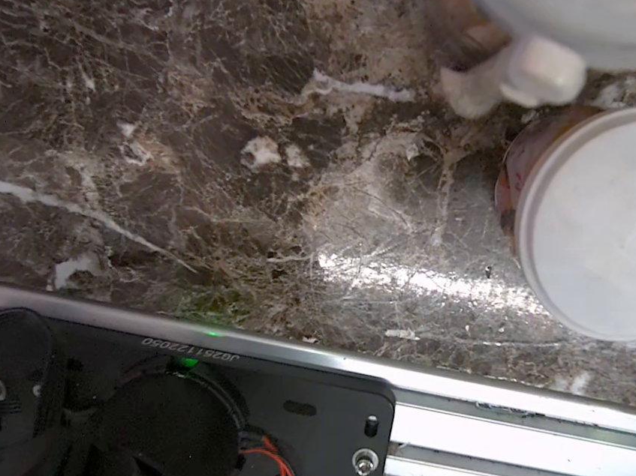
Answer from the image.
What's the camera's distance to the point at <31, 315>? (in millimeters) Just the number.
261
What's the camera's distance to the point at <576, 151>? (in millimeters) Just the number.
130
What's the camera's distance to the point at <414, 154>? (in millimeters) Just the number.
212
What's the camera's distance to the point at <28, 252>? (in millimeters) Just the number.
259
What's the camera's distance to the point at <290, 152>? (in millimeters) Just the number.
223
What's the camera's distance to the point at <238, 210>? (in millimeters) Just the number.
234
